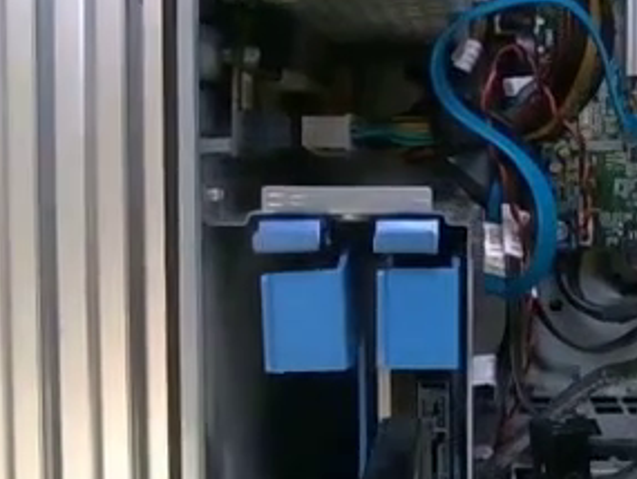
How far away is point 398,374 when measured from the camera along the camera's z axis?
23.8 cm

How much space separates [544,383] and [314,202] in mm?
184

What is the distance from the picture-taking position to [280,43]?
25.9 centimetres

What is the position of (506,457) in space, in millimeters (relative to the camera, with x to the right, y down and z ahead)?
(55, 63, 257)

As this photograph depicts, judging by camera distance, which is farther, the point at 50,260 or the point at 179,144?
the point at 50,260

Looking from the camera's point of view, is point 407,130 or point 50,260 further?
point 50,260

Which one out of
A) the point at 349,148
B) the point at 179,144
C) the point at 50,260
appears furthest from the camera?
the point at 50,260

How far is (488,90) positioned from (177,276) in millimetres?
136

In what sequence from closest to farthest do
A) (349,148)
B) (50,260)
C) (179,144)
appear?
(179,144), (349,148), (50,260)

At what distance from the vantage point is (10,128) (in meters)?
0.40

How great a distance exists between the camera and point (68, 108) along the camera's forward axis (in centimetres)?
39.8

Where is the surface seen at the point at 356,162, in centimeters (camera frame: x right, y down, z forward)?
(1.3, -2.6, 29.7)

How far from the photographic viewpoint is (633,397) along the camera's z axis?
359 millimetres

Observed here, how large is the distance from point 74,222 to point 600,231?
0.22 meters

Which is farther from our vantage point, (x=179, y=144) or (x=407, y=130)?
(x=407, y=130)

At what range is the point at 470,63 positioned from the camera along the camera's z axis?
305 millimetres

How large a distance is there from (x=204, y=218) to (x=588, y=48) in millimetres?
140

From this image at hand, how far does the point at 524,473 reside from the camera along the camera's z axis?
0.959 ft

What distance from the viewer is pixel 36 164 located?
0.40m

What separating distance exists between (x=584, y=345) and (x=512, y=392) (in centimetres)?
8.4

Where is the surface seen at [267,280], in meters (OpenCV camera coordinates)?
(-0.012, 0.010, 0.235)

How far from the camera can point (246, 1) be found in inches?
9.52

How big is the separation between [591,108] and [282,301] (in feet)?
0.58
